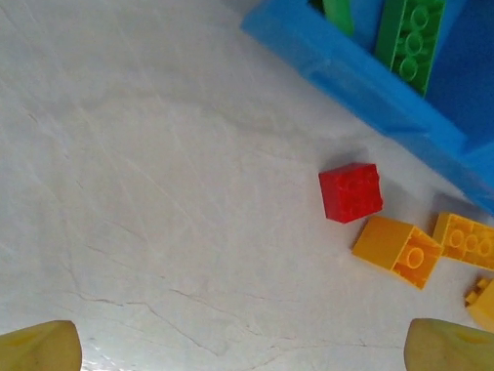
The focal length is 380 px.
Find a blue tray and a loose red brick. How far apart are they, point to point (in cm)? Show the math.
Blue tray: at (371, 92), depth ≈ 19.4 cm
Loose red brick: at (351, 191), depth ≈ 23.6 cm
Difference in the image plane ≈ 5.0 cm
Depth difference = 23.6 − 19.4 = 4.2 cm
Total distance = √(difference in the image plane² + depth difference²) = √(5.0² + 4.2²) = 6.5 cm
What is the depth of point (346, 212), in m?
0.24
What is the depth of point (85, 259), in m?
0.20
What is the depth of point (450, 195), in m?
0.29
